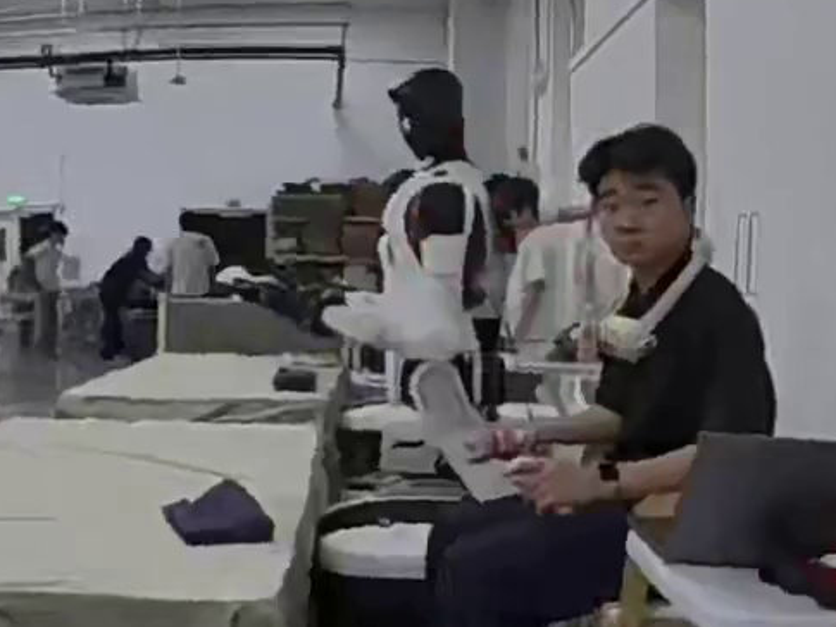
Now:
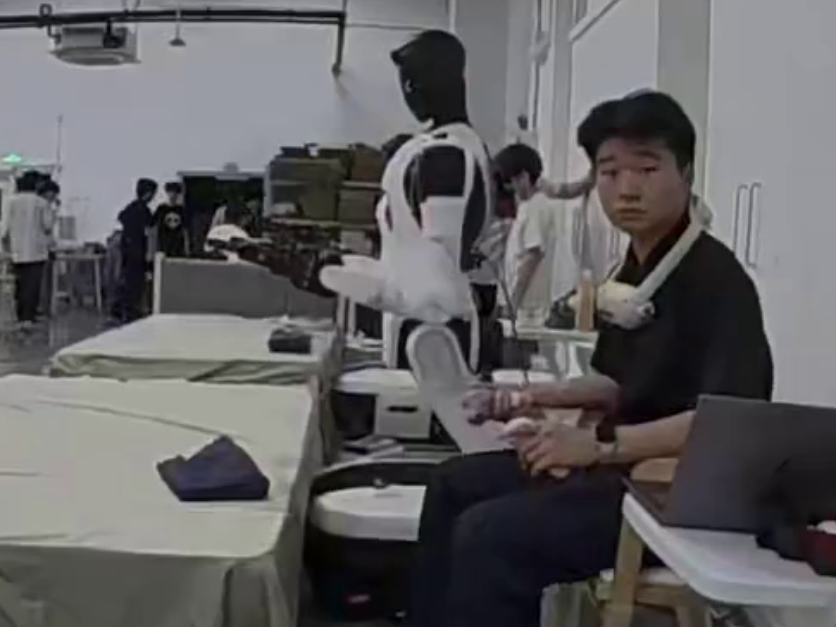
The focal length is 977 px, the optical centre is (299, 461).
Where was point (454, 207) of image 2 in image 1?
[454, 245]
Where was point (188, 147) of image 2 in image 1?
[191, 184]
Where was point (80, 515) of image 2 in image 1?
[85, 560]
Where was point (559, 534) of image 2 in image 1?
[563, 571]
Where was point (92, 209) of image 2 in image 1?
[95, 249]
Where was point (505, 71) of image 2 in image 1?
[505, 102]
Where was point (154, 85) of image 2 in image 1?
[156, 123]
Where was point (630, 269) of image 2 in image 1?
[632, 302]
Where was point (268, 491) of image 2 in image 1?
[273, 533]
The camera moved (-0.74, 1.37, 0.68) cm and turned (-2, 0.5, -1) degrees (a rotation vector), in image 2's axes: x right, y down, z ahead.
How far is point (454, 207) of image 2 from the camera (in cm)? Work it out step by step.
Match in image 1: (454, 245)
Lens distortion: small
Corrected for the turn = (454, 245) rotated by (2, -0.5, 1) degrees = (451, 212)
Shift in y = 212 − 207 = 5 px, too small to triangulate
Depth ≈ 229.8 cm
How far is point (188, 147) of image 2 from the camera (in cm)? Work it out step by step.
Match in image 1: (191, 184)
Lens distortion: too large to triangulate
Depth ≈ 727.0 cm
